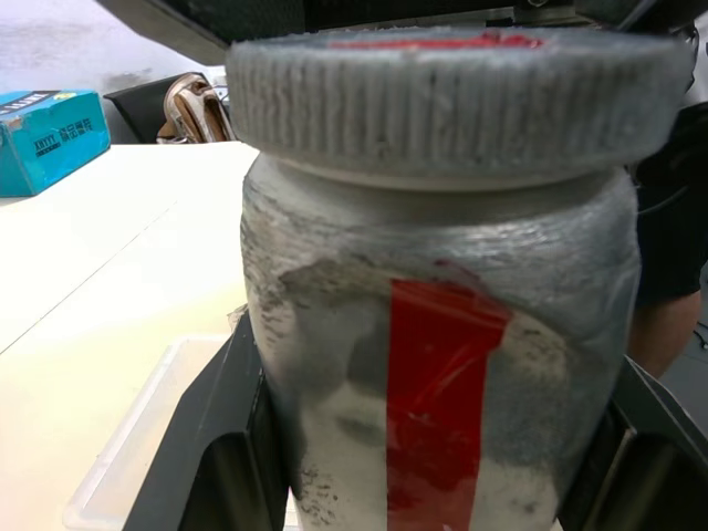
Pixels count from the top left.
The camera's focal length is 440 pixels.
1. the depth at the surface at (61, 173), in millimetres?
581 millimetres, roughly.
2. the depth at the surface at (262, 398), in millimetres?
63 millimetres, roughly.
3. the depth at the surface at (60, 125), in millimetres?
584 millimetres, roughly.
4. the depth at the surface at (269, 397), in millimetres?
66 millimetres, roughly.
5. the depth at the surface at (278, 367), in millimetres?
60 millimetres, roughly.
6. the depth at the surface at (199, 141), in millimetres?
989 millimetres, roughly.
